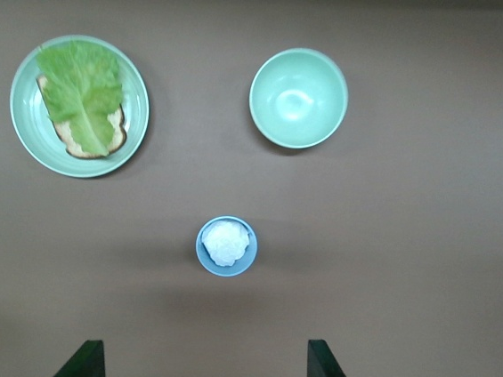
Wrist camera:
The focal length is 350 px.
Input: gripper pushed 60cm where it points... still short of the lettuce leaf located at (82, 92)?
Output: no
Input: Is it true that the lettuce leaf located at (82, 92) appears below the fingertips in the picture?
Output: no
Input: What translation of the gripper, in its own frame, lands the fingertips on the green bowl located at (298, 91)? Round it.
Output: right 11cm, then up 22cm, then forward 37cm
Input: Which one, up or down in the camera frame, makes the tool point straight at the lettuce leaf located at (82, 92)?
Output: up
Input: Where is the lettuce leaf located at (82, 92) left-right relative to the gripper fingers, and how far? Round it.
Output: left 20cm
